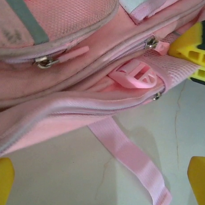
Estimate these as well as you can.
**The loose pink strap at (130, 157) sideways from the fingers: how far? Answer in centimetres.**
right: 3.2 centimeters

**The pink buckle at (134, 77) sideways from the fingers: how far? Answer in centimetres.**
right: 2.9 centimeters

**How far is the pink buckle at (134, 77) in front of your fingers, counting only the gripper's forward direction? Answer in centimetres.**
about 6.8 centimeters

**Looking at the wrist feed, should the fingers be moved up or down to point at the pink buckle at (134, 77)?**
up

